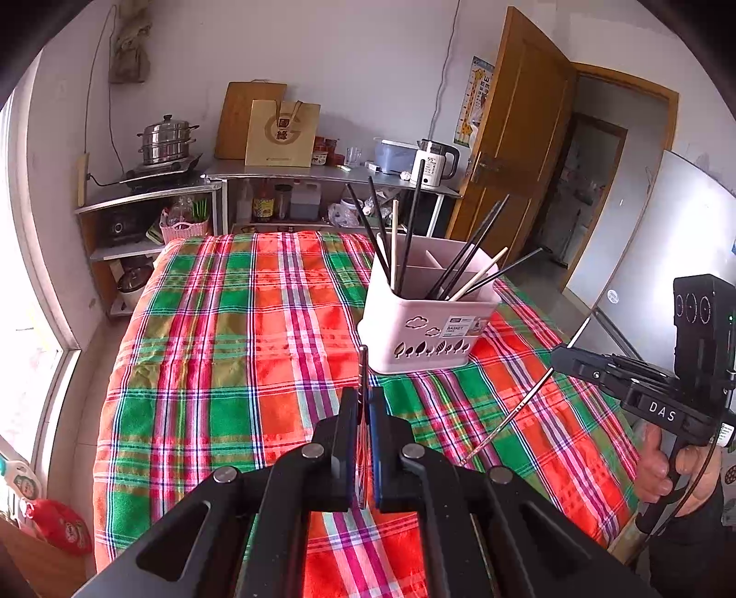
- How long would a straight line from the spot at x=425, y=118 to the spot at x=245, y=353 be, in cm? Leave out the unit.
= 173.7
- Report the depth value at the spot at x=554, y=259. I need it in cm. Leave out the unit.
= 327.0
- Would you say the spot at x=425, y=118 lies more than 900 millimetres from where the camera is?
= yes
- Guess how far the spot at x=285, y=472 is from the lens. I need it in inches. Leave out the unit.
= 2.7
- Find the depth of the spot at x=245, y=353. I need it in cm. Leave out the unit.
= 31.5
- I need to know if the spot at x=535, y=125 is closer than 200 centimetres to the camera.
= yes
